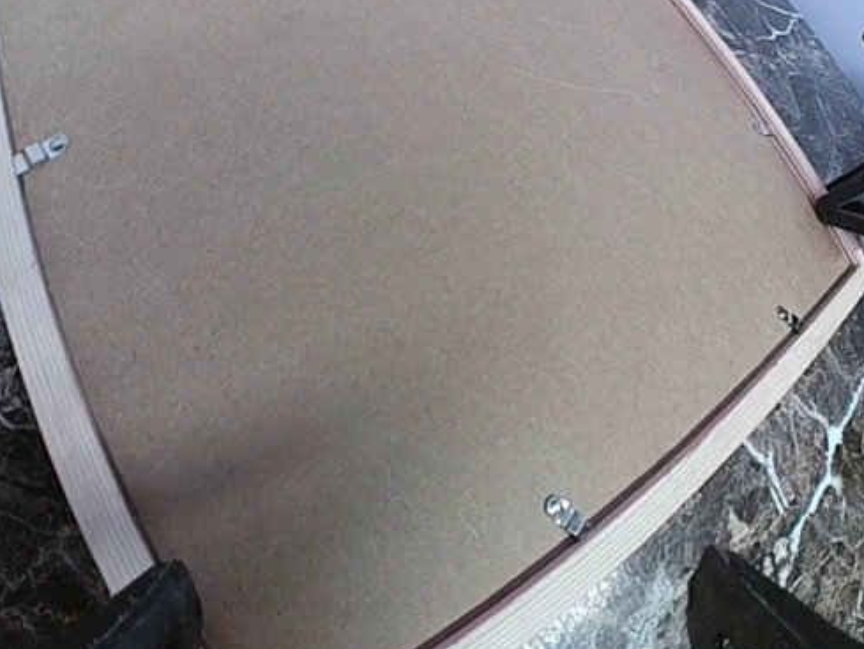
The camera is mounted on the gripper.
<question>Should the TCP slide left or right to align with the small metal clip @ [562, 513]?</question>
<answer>Hmm, right.</answer>
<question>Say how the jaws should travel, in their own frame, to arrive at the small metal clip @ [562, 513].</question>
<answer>It's 0.041 m to the right, 0.061 m down and 0.078 m forward.</answer>
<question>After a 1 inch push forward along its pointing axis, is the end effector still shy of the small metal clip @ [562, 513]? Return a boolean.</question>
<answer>True</answer>
